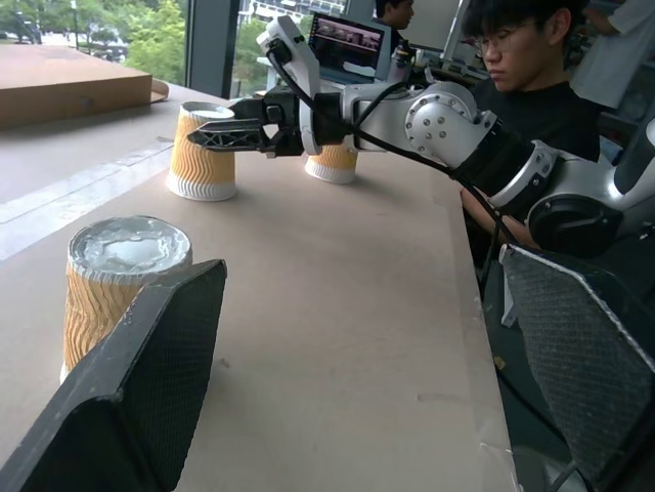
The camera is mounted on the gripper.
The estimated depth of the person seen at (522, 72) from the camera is 83.5 centimetres.
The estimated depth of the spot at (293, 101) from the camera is 34.5 centimetres.
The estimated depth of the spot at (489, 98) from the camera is 91.1 centimetres.
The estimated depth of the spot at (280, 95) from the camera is 34.7 centimetres.
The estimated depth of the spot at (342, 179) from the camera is 51.4 centimetres.
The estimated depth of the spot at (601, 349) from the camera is 6.5 centimetres.
